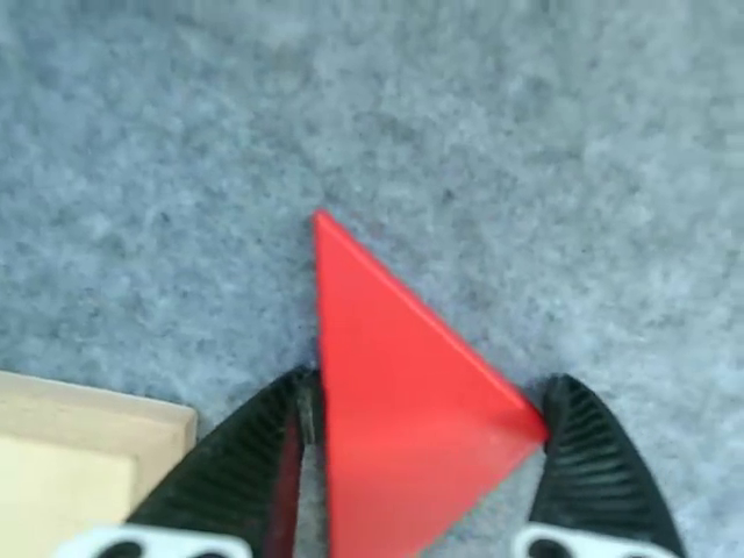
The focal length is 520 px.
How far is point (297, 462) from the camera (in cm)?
9.9
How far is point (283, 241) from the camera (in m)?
0.110
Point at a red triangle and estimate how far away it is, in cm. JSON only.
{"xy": [427, 429], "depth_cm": 11.0}
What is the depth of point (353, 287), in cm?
10.4
